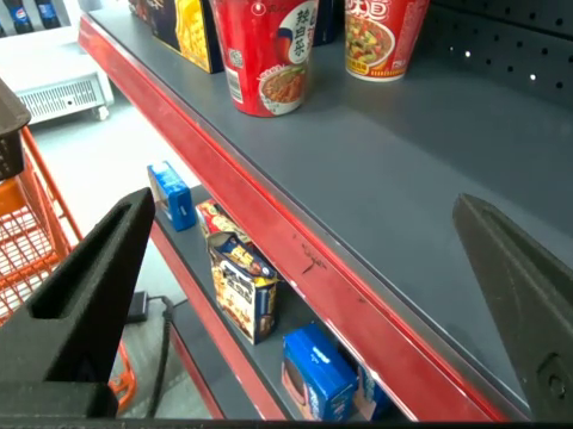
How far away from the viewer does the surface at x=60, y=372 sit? Maybe 6.7 cm.
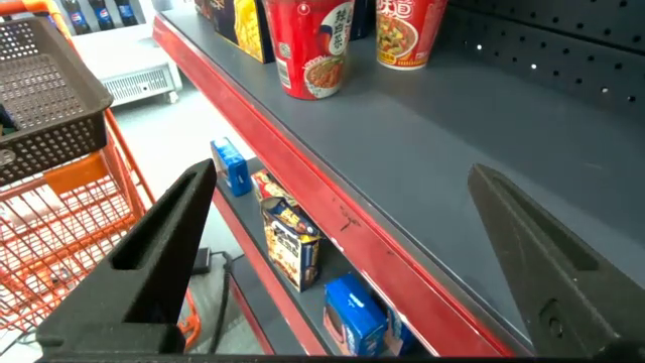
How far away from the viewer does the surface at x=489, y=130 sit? Maybe 34.4 cm.
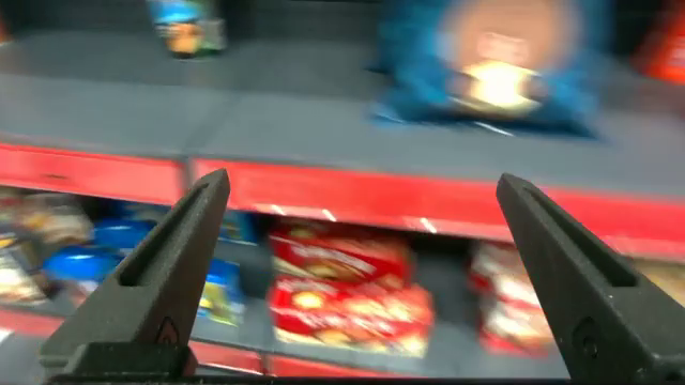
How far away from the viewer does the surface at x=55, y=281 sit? Maybe 65.9 cm.
